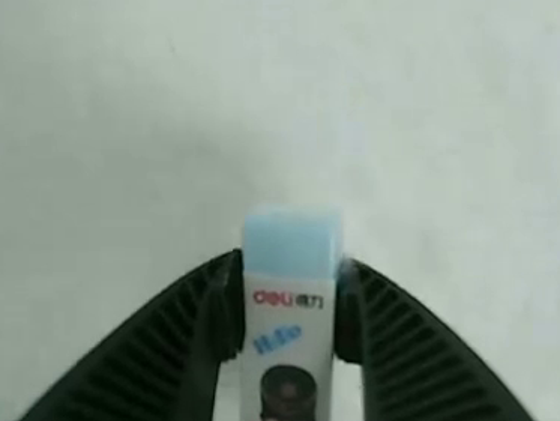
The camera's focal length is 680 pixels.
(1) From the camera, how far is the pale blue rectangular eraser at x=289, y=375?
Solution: 5.2 inches
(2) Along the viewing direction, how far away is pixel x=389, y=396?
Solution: 3.9 inches
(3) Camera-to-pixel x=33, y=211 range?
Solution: 7.2 inches
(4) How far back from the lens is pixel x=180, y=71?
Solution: 6.6 inches
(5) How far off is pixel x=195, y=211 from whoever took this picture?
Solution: 6.9 inches
